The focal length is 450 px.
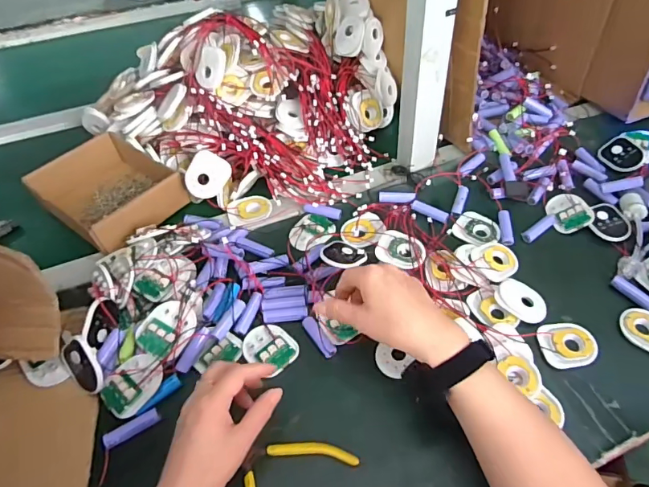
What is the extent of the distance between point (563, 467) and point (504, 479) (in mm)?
46

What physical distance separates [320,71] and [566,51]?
1.328 ft

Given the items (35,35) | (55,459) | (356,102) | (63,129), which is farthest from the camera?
(35,35)

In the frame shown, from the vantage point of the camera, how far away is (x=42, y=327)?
474 millimetres

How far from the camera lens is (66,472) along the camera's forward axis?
0.431 m

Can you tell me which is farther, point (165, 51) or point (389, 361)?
point (165, 51)

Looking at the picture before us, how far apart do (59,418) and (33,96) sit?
80.9 cm

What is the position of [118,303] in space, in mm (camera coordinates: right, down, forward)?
(-225, 66, 526)

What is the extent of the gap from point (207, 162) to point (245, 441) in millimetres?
347

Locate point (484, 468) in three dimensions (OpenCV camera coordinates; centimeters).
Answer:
(13.4, 18.6, 36.8)

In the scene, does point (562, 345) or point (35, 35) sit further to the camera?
point (35, 35)

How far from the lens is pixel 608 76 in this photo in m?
0.648

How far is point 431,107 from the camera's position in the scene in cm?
55.8

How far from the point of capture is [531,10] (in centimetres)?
72.9

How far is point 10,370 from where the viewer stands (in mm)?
493

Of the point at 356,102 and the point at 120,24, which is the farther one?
the point at 120,24

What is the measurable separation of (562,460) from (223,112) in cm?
55.3

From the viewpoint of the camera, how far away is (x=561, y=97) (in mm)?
729

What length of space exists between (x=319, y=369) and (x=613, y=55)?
2.012 feet

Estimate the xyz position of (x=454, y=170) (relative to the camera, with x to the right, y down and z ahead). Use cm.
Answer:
(18.3, -10.2, 61.9)

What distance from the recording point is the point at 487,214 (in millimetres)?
582

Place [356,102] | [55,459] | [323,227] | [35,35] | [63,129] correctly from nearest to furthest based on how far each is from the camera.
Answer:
[55,459], [323,227], [356,102], [63,129], [35,35]

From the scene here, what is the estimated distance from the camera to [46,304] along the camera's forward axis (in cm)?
46.6
